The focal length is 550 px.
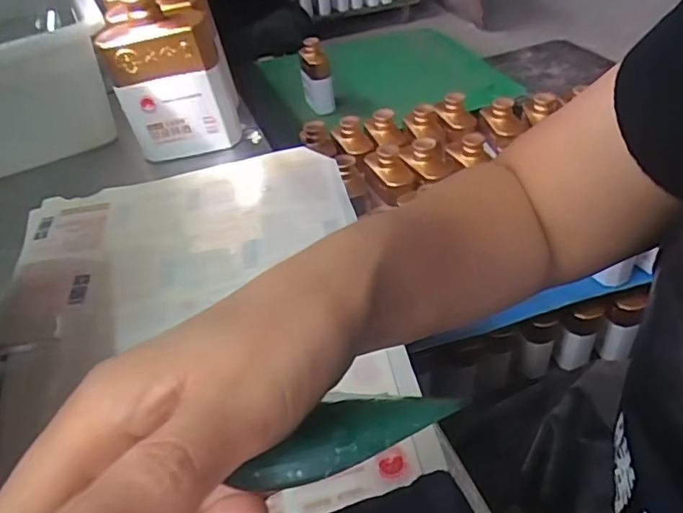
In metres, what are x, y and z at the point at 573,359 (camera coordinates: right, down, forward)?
(0.397, 0.177, 0.943)

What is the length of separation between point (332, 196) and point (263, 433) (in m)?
0.41

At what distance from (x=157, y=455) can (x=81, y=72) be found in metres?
0.57

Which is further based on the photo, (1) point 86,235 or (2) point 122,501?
(1) point 86,235

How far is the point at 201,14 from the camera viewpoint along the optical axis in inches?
20.92

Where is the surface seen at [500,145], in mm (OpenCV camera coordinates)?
(283, -197, 982)

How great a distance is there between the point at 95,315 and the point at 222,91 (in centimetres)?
28.0

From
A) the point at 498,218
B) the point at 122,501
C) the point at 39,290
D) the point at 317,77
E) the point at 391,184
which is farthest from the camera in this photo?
the point at 317,77

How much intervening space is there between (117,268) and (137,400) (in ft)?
1.24

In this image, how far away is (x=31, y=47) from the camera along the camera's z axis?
54.2 cm

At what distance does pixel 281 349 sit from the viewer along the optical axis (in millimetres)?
150

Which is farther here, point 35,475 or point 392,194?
point 392,194

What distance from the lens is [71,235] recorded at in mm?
535

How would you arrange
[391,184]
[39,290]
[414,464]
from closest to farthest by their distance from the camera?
1. [414,464]
2. [39,290]
3. [391,184]

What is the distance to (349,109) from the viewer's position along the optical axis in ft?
5.07

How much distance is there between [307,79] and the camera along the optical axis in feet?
4.60

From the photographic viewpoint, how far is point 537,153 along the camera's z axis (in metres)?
0.30

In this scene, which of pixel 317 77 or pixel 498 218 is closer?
pixel 498 218

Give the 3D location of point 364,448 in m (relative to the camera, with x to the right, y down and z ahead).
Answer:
(0.006, 0.050, 0.143)

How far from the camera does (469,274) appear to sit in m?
0.26

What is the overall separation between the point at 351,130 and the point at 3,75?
1.849 feet

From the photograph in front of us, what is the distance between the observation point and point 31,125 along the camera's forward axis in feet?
2.13

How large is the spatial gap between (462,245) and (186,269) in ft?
0.96
